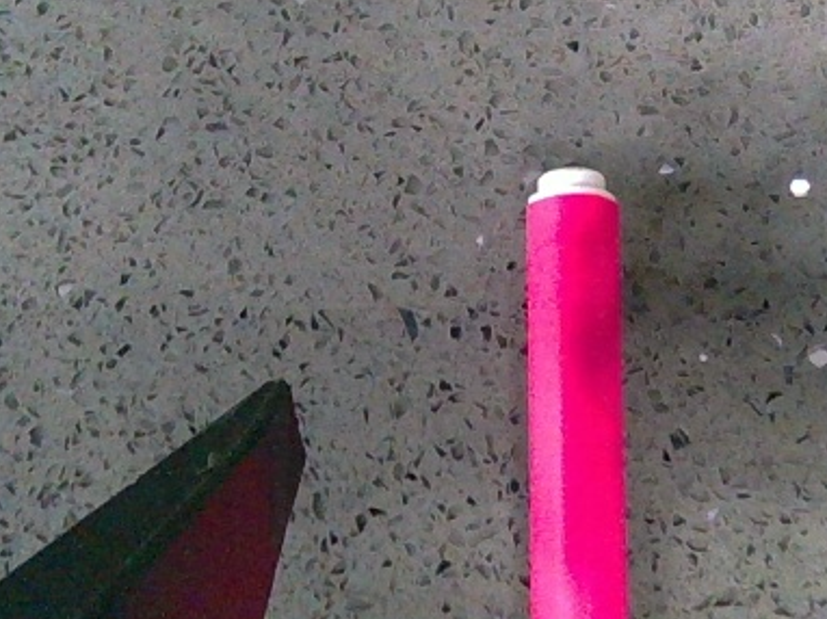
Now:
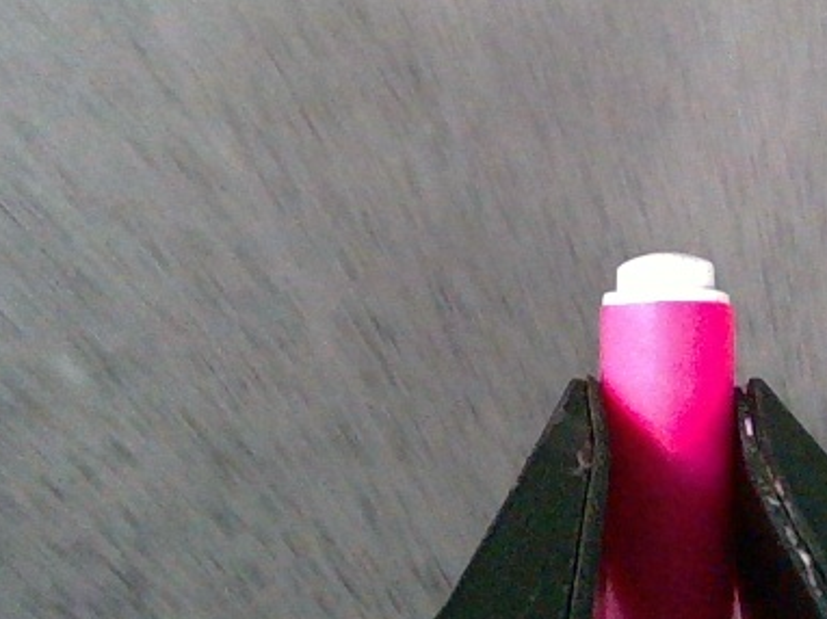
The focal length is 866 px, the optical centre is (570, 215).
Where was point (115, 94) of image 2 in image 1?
out of view
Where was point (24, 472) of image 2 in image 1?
out of view
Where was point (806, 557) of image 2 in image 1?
on the gripper
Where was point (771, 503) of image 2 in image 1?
on the gripper
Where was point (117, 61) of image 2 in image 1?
out of view
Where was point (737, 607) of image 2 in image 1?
on the gripper
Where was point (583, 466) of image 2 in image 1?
on the gripper
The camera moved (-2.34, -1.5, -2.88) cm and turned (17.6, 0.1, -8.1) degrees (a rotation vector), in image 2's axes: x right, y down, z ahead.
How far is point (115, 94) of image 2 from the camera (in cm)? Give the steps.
In image 1: out of view, so can't triangulate
Depth ~ 22.4 cm
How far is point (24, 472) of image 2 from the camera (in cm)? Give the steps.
In image 1: out of view, so can't triangulate
Depth ~ 17.3 cm
